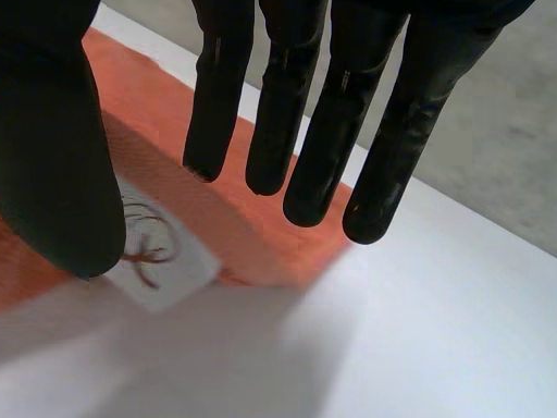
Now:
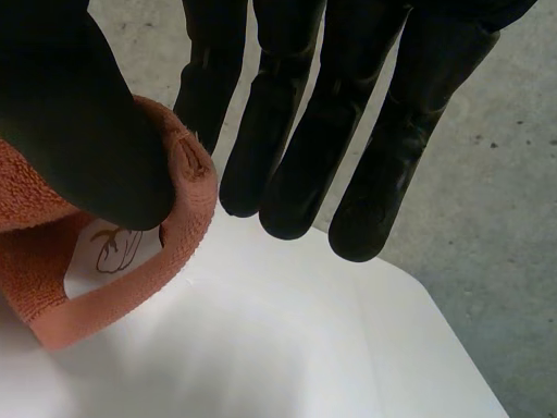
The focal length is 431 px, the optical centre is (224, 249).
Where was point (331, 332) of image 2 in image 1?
[553, 373]
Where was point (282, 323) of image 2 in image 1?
[498, 355]
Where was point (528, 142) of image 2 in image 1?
out of view
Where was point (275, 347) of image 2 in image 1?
[497, 386]
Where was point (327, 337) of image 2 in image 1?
[552, 380]
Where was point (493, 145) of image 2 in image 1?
out of view
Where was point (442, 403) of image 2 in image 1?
out of view
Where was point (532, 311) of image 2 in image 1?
out of view
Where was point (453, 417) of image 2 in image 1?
out of view
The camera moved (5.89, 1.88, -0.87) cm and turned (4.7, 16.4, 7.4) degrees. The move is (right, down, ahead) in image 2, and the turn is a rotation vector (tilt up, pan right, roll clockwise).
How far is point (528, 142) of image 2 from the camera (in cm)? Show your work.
In image 1: out of view, so can't triangulate
Depth ≈ 57.5 cm
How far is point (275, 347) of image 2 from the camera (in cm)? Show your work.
In image 1: (497, 386)
Lens distortion: small
Corrected for the turn = (497, 386) rotated by (-4.7, -16.4, -7.4) degrees = (367, 380)
Parallax in x = 367 - 275 = 92 px
Pixels from centre = 367 - 224 = 143 px
Depth = (focal length × move right - pixels from centre × move ahead) / parallax = (431 × 5.89 - 143 × (-0.87)) / 92 = (2538.59 - (-124.41)) / 92 = 2663 / 92 = 28.9 cm
